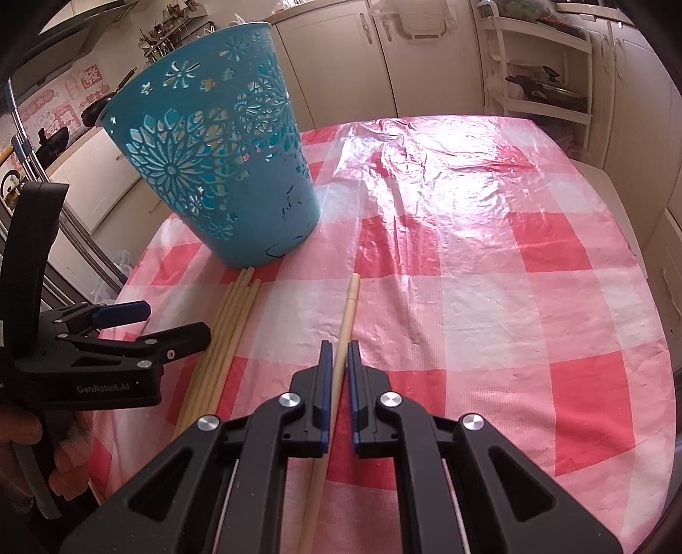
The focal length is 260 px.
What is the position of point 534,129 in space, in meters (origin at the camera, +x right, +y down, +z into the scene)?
(0.249, -0.200, 0.222)

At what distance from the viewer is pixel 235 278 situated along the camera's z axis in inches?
7.68

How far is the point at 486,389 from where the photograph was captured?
100 millimetres

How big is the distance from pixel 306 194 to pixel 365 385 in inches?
5.66

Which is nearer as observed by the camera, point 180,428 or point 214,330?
point 180,428

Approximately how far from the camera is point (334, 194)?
0.739ft

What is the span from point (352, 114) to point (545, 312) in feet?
3.71

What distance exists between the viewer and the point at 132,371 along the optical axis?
8.0 cm

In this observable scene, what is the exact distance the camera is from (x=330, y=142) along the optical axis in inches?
11.91

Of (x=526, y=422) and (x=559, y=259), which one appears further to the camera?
(x=559, y=259)

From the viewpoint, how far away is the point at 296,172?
6.55 inches

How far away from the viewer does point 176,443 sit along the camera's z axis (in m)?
0.05

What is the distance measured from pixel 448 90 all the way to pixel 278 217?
1.03 m

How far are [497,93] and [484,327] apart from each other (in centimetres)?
91.8

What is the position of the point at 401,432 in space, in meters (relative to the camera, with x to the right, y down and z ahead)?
(0.017, 0.042, 0.064)

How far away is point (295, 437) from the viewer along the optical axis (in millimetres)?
67

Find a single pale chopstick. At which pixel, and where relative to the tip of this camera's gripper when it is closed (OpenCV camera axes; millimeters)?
(348,315), offset (3, -19, 18)

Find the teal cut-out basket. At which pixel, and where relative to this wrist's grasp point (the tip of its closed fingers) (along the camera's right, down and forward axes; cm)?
[213,171], offset (-7.3, -10.1, -0.5)

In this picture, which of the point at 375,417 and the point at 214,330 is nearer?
the point at 375,417
